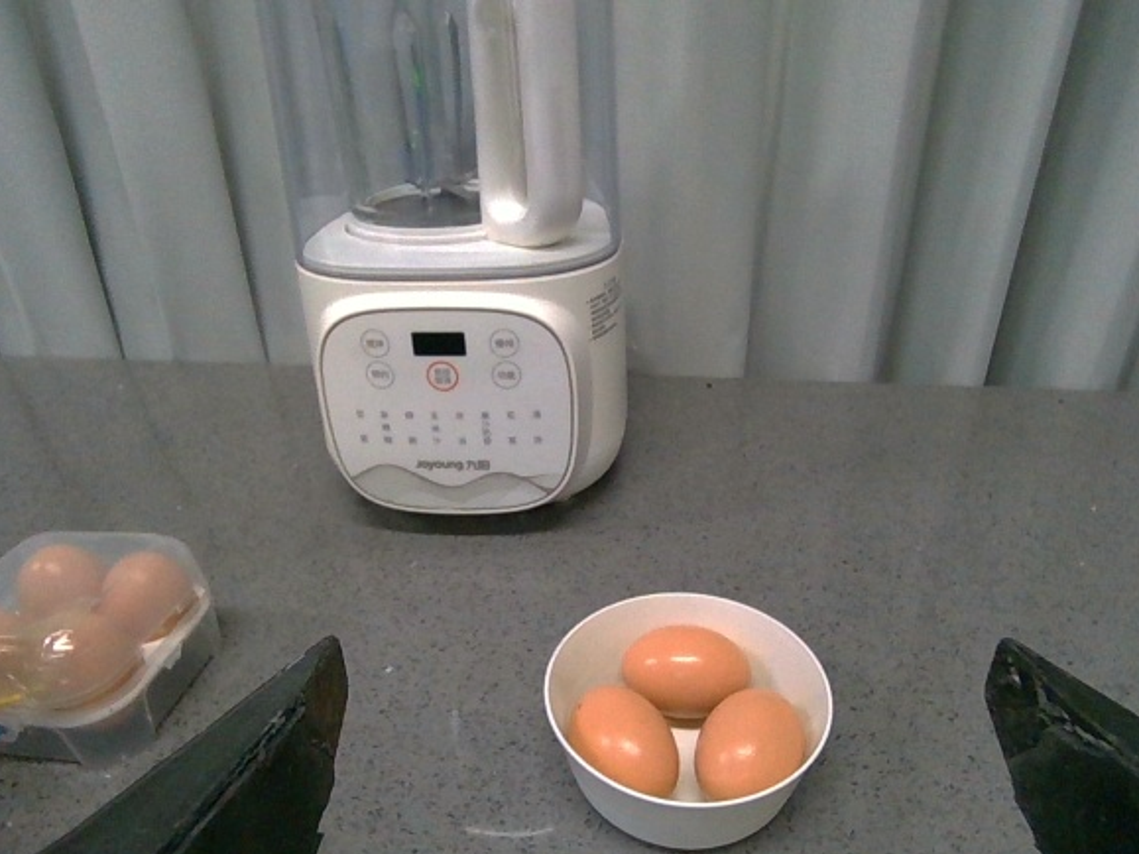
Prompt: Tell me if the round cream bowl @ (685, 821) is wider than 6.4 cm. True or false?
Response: True.

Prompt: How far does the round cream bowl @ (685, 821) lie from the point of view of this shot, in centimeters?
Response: About 29.0 cm.

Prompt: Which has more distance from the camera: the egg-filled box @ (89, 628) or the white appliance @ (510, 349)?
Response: The white appliance.

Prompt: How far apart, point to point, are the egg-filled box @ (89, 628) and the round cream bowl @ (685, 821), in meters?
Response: About 0.269 m.

